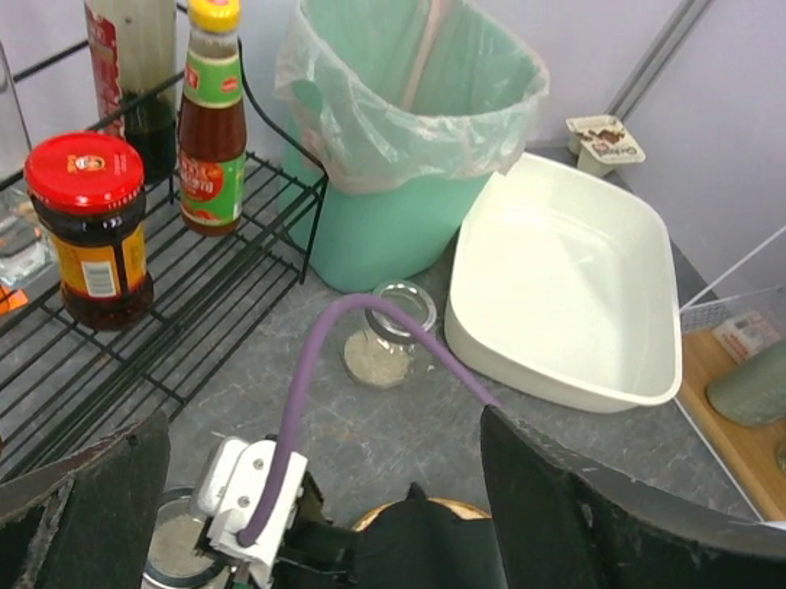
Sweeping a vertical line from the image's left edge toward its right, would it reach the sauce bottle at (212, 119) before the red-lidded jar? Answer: no
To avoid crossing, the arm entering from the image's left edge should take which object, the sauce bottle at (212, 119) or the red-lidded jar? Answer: the red-lidded jar
